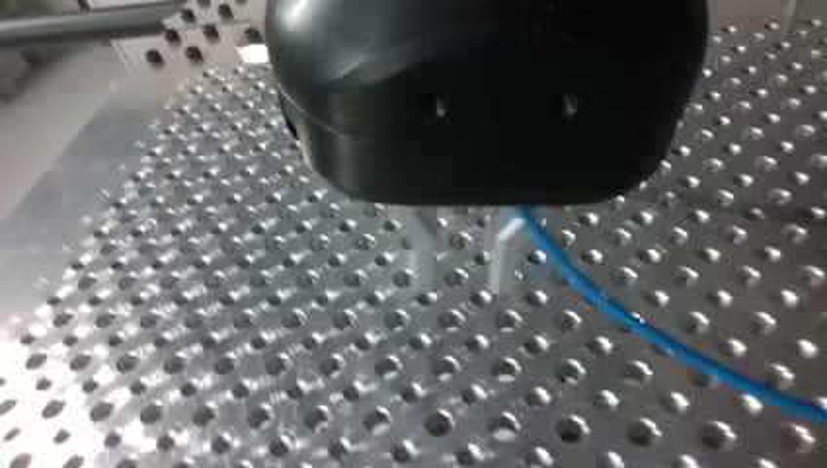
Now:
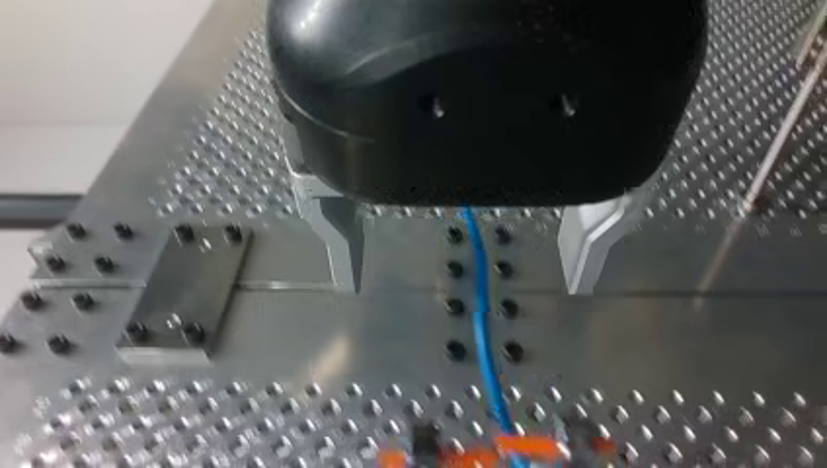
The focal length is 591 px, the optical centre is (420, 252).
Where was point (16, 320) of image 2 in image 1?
[158, 44]
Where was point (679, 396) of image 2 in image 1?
[730, 26]
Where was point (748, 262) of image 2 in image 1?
out of view
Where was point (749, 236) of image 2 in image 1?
out of view
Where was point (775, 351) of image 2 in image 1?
out of view
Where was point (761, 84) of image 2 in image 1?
out of view
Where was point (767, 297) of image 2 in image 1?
out of view
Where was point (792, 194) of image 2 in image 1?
out of view
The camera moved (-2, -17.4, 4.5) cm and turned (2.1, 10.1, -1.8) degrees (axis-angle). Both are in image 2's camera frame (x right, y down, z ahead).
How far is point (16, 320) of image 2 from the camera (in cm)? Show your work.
Match in image 1: (158, 44)
Lens distortion: small
Without the rotation = (158, 44) rotated by (-2.1, -10.1, 1.8) degrees = (33, 38)
Parallax in y = 38 - 320 = -282 px
Pixels from centre = 38 - 252 = -214 px
Depth = (focal length * move down - pixels from centre * move ahead) / parallax = (591 * (-17.4) - (-214) * 4.5) / (-282) = (-10283.4 - (-963)) / (-282) = -9320.4 / (-282) = 33.1 cm
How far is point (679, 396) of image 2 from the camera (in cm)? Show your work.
Match in image 1: (730, 26)
Lens distortion: small
Without the rotation = (730, 26) rotated by (-2.1, -10.1, 1.8) degrees = (610, 73)
Parallax in y = 73 - 396 = -323 px
Pixels from centre = 73 - 252 = -179 px
Depth = (focal length * move down - pixels from centre * move ahead) / parallax = (591 * (-17.4) - (-179) * 4.5) / (-323) = (-10283.4 - (-805.5)) / (-323) = -9477.9 / (-323) = 29.3 cm
